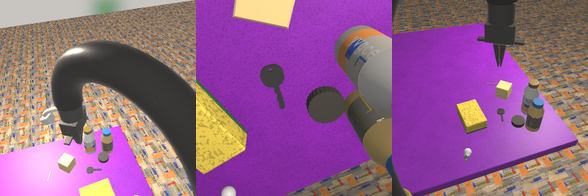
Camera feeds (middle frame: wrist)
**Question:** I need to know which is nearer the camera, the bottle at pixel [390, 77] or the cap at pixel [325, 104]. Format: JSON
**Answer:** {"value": "bottle"}

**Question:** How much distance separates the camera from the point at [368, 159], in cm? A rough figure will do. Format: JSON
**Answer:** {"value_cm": 33}

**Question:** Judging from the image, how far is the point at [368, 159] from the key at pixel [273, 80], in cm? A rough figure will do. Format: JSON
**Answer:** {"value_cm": 17}

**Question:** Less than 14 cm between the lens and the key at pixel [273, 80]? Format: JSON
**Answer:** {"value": false}

